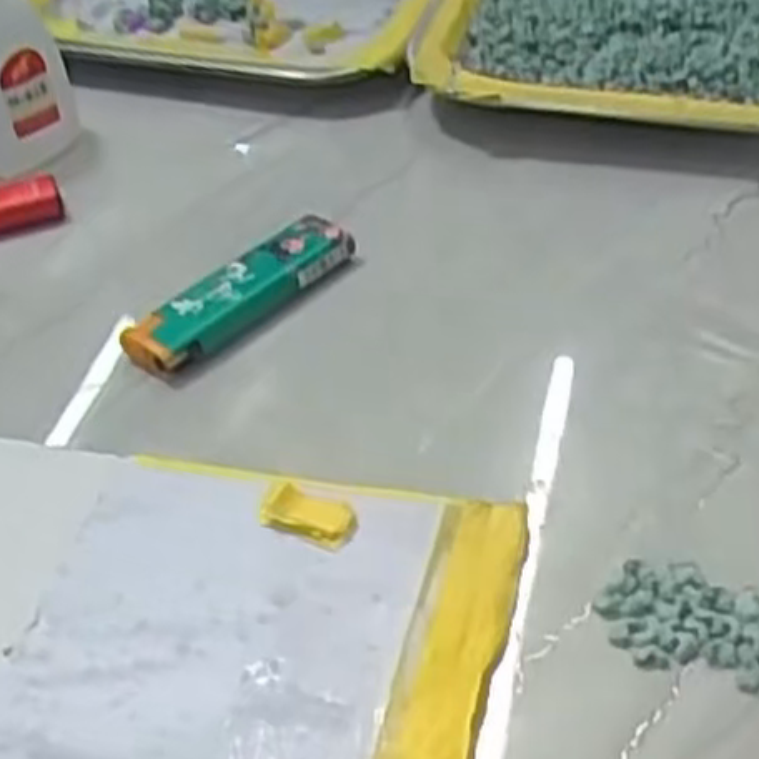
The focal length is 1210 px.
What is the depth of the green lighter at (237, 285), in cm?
37.6
